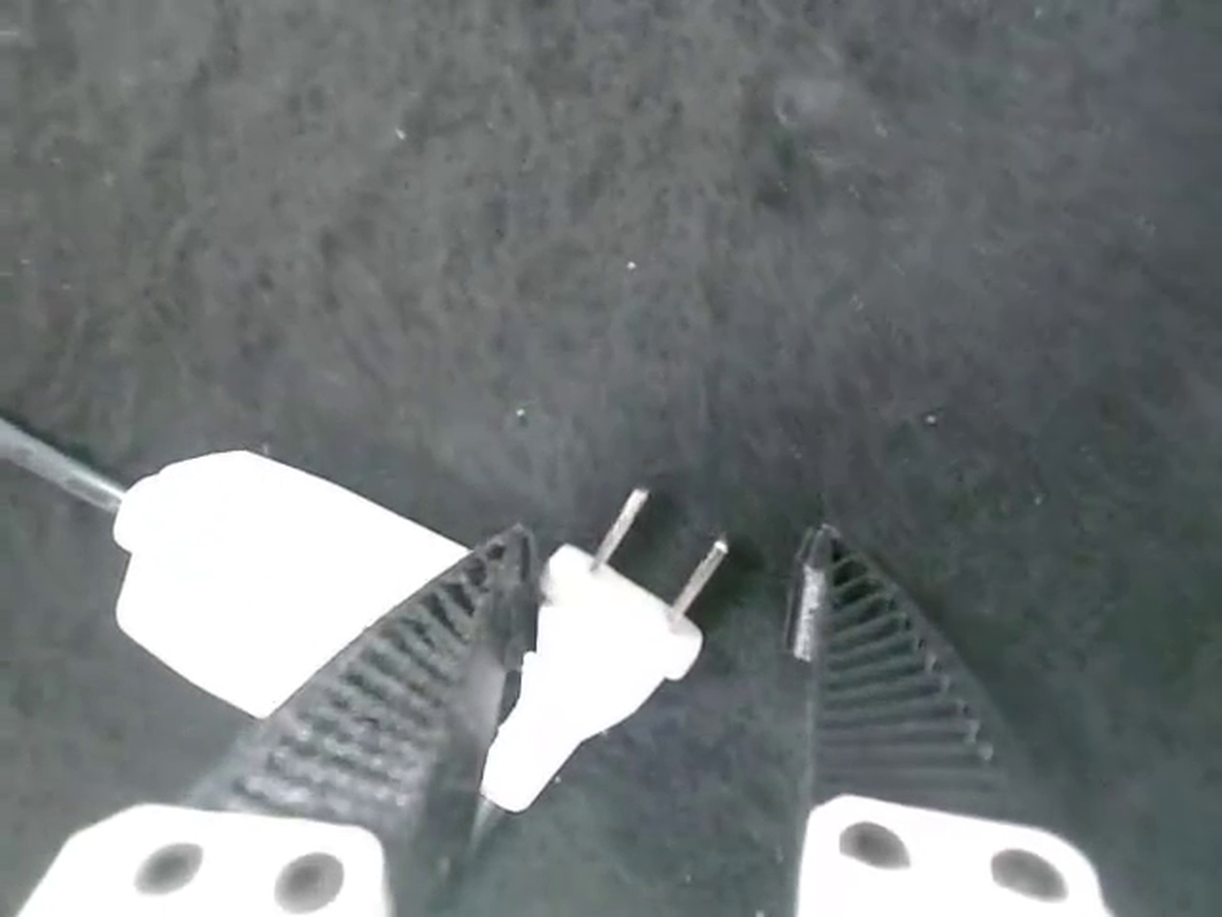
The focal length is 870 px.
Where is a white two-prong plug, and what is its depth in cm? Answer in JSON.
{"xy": [613, 640], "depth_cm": 12.6}
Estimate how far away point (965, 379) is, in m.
0.11
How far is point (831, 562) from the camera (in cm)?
11.7
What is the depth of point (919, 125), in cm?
11.0
